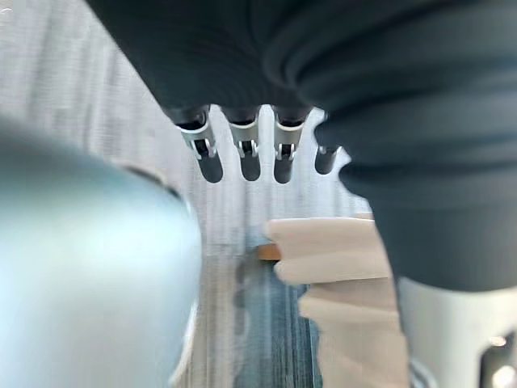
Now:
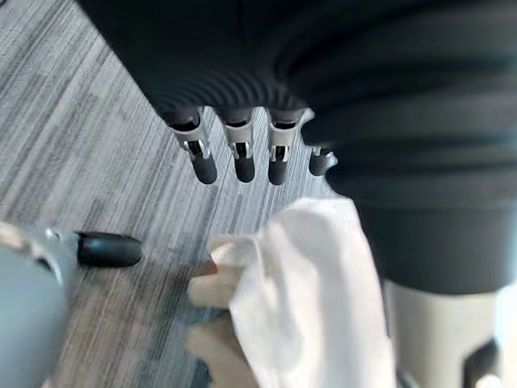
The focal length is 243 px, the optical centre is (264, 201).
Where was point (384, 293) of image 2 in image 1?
on the gripper
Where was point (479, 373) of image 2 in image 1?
on the gripper
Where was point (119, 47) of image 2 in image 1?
on the gripper
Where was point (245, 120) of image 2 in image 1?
on the gripper
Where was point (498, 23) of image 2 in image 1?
on the gripper
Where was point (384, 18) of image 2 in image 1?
on the gripper
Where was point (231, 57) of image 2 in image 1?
on the gripper
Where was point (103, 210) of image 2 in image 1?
hidden
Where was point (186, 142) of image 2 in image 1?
on the gripper
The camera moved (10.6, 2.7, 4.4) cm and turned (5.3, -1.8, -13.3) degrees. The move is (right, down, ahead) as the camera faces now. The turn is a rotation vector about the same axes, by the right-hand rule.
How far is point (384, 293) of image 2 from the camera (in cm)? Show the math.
Same point in image 1: it moves with the camera, so can't triangulate
Depth ≈ 7.6 cm
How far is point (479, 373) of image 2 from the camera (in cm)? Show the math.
Same point in image 1: it moves with the camera, so can't triangulate
Depth ≈ 6.5 cm
